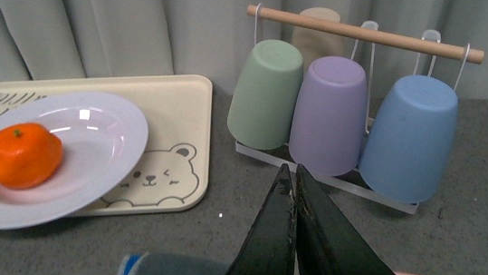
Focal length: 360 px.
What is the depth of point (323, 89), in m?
0.332
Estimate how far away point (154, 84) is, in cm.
60.3
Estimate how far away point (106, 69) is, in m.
0.593
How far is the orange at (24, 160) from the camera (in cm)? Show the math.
Actual size: about 7.4 cm
Edge pixels: (24, 123), (24, 188)
Size in the image = 188 - 123 = 65 px
Distance = focal length * actual size / size in the image = 360 * 7.4 / 65 = 41.0 cm
